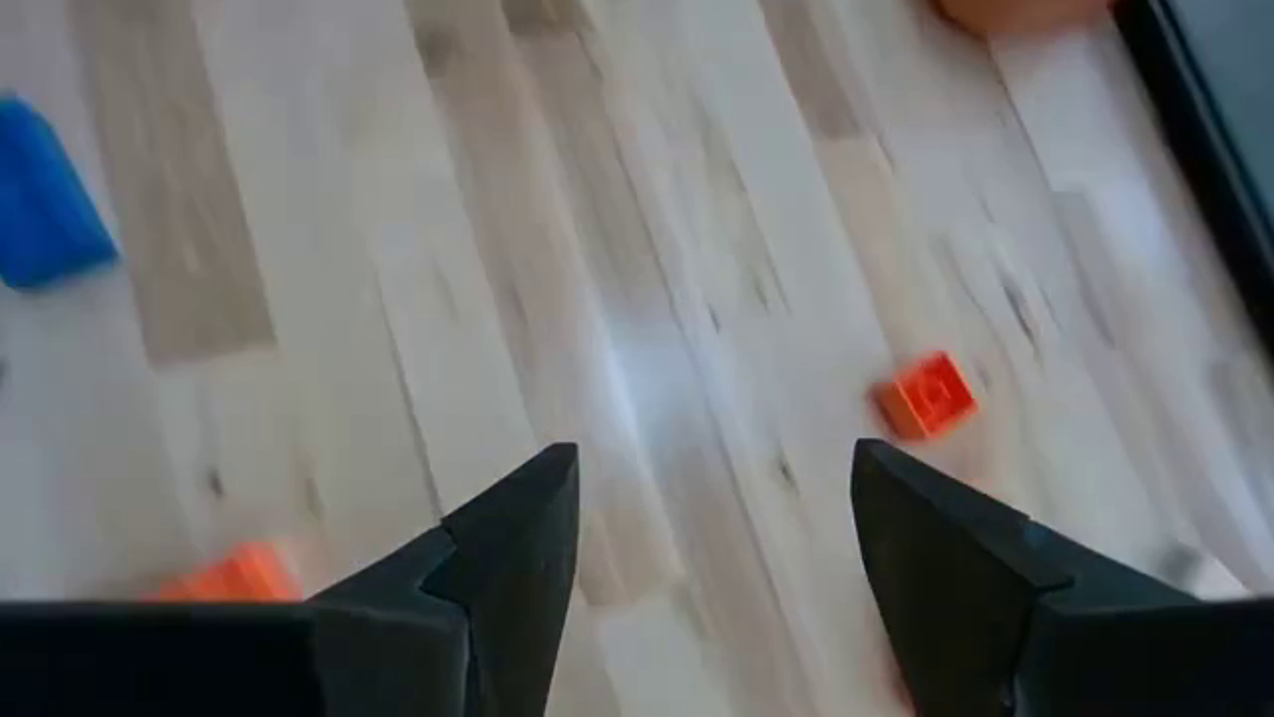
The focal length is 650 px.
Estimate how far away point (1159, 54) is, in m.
0.38
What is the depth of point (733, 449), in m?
0.29
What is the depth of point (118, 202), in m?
0.26
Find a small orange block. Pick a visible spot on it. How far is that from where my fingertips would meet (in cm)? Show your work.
Where the fingertips would meet: pixel (714, 475), depth ≈ 10.9 cm
Small orange block: pixel (928, 395), depth ≈ 29.6 cm
Forward = object depth - fingertip depth = 29.6 - 10.9 = 18.7 cm
Right of the fingertips ≈ 11.6 cm
Down from the fingertips ≈ -0.4 cm
Total distance = √(forward² + right² + down²) = √(18.7² + 11.6² + (-0.4)²) = 22.0 cm
